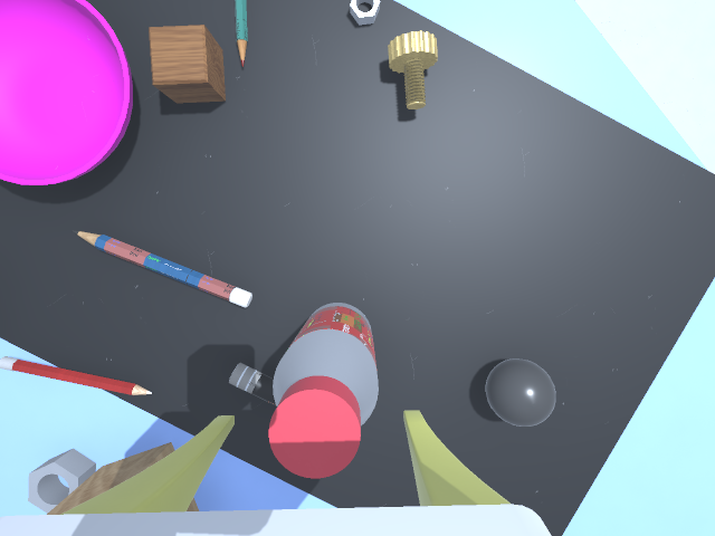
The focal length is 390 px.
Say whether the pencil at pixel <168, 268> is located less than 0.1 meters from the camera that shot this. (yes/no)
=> no
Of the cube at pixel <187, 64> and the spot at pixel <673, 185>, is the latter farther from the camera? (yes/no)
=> yes
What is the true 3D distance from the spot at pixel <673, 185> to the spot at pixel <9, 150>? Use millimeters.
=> 418 millimeters
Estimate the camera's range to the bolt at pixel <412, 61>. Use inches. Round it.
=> 9 inches
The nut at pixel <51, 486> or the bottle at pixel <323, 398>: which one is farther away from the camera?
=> the nut
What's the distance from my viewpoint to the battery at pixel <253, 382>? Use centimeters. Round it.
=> 25 centimeters
